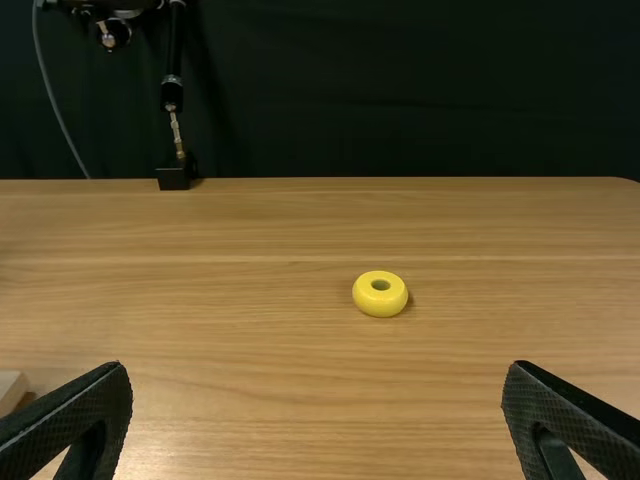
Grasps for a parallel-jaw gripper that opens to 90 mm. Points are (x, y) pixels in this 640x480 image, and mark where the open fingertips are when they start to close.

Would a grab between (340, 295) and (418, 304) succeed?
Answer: Yes

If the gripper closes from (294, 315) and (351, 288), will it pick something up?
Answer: No

